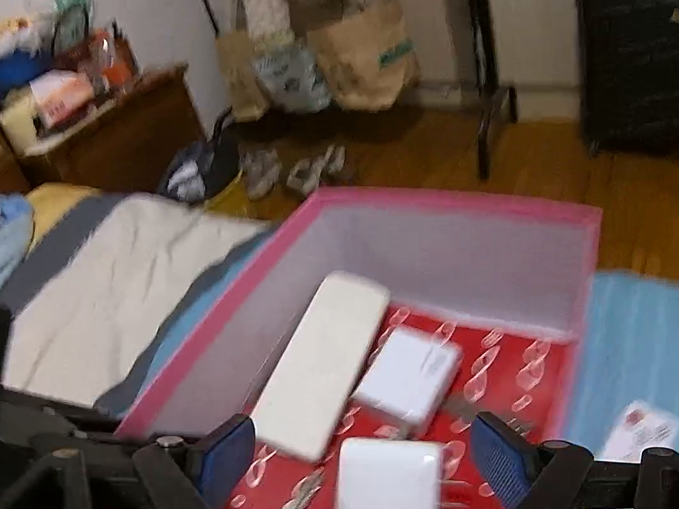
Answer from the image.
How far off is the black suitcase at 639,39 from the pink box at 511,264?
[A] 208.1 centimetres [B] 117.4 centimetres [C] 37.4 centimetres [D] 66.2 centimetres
B

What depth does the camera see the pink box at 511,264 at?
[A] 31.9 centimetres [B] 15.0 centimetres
A

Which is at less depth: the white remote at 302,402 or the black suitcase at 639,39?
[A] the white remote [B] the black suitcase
A

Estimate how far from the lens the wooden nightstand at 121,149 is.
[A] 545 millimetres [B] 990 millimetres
B

